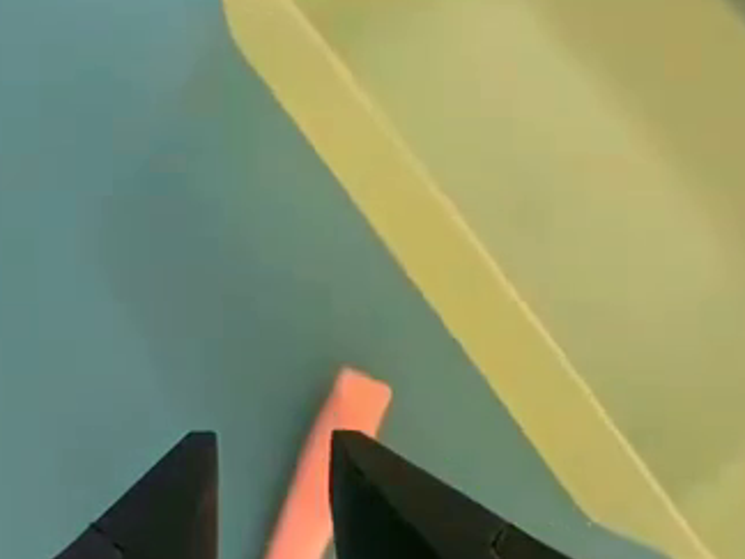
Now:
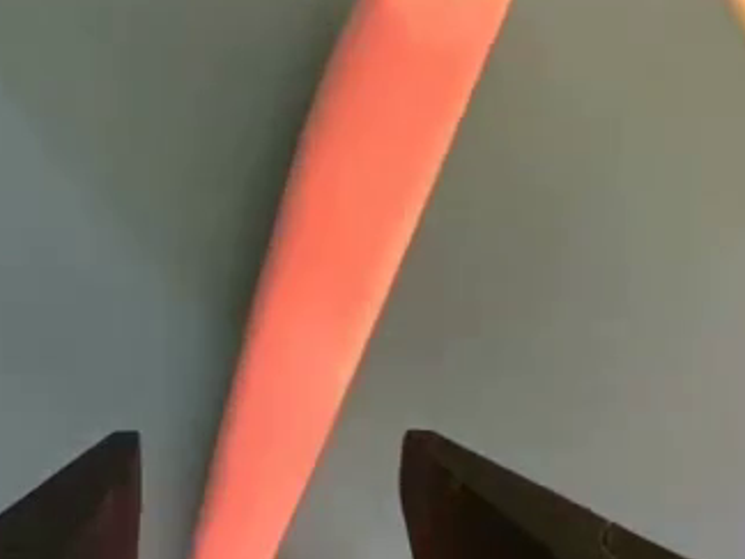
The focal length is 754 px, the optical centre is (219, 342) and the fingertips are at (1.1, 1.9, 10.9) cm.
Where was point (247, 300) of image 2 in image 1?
[275, 513]
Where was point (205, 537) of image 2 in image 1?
out of view
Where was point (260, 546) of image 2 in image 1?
out of view
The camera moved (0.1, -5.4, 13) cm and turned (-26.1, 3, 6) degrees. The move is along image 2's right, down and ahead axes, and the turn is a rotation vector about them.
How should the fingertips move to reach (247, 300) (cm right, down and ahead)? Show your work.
Same point in image 1: (275, 513)
Lens distortion: small
With the camera's turn undone = (275, 513) rotated by (26.1, -3, -6) degrees = (234, 159)
Parallax in y = 159 − 300 = -141 px
Pixels from centre = 159 − 342 = -183 px
Depth = (focal length × move down − pixels from centre × move ahead) / parallax = (754 × (-5.4) − (-183) × 13) / (-141) = (-4071.6 − (-2379)) / (-141) = -1692.6 / (-141) = 12.0 cm
Right of the camera = (x − centre x) × depth / focal length = (247 − 219) × 12.0 / 754 = 0.4 cm
Down from the camera = (y − centre y) × depth / focal length = (300 − 342) × 12.0 / 754 = -0.7 cm
From the fingertips = (right, down, depth) − fingertips = (0.4, -0.7, 12.0) − (1.1, 1.9, 10.9) = (-0.7, -2.6, 1.1) cm
Between the fingers? no
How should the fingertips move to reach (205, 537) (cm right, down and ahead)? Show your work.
Same point in image 1: out of view, so can't triangulate
Depth ≈ 11.6 cm
Right of the camera = (x − centre x) × depth / focal length = (205 − 219) × 11.6 / 754 = -0.2 cm
Down from the camera = (y − centre y) × depth / focal length = (537 − 342) × 11.6 / 754 = 3.0 cm
From the fingertips = (right, down, depth) − fingertips = (-0.2, 3.0, 11.6) − (1.1, 1.9, 10.9) = (-1.3, 1.1, 0.7) cm
Between the fingers? maybe
